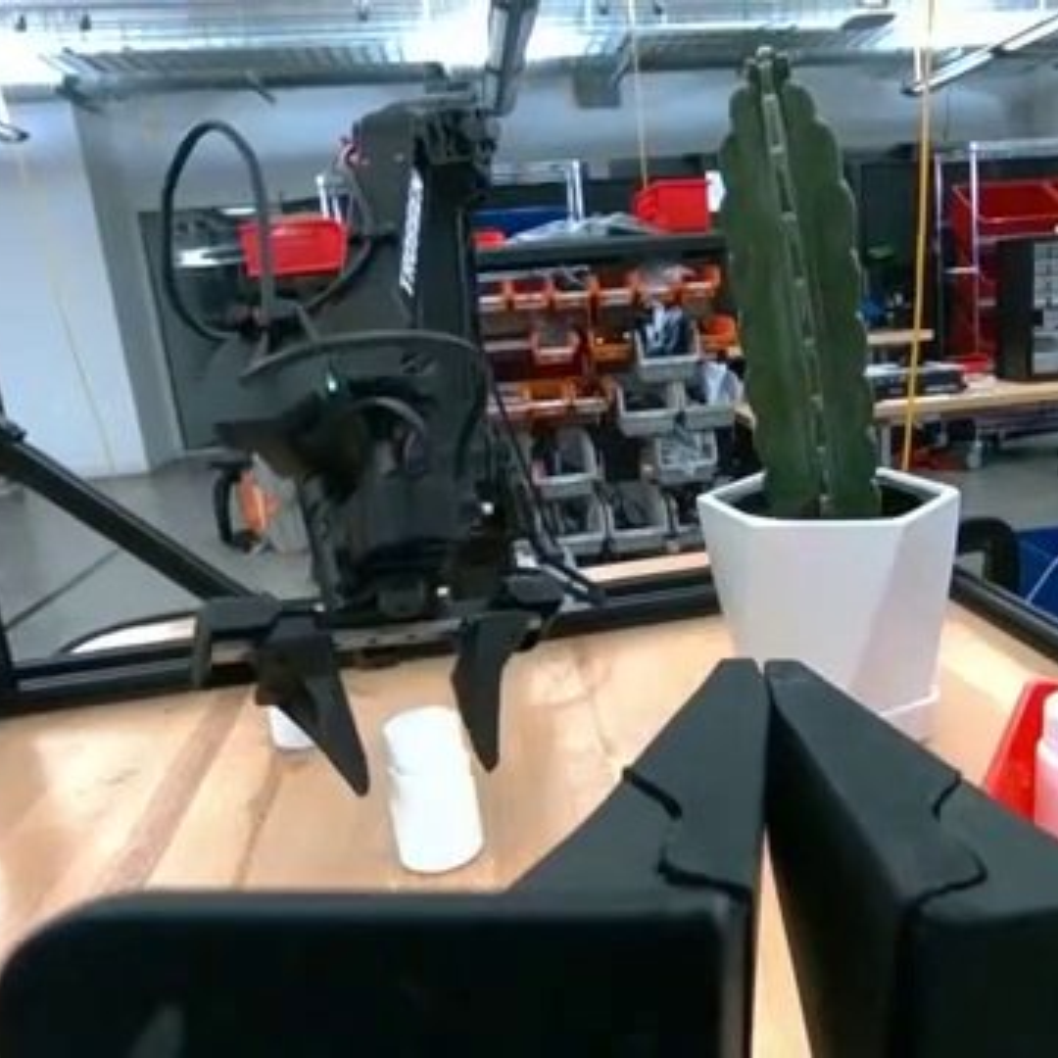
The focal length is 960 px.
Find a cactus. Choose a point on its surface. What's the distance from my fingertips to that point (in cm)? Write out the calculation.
Where the fingertips would meet: at (756, 697), depth: about 10.9 cm
Cactus: at (786, 210), depth: about 46.8 cm
Forward = object depth - fingertip depth = 46.8 - 10.9 = 35.9 cm
Right of the fingertips: about 5.0 cm
Down from the fingertips: about -17.8 cm
Straight-line distance = sqrt(forward^2 + right^2 + down^2) = sqrt(35.9^2 + 5.0^2 + (-17.8)^2) = 40.4 cm
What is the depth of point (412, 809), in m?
0.43
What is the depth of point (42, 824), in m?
0.51
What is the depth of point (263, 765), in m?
0.56
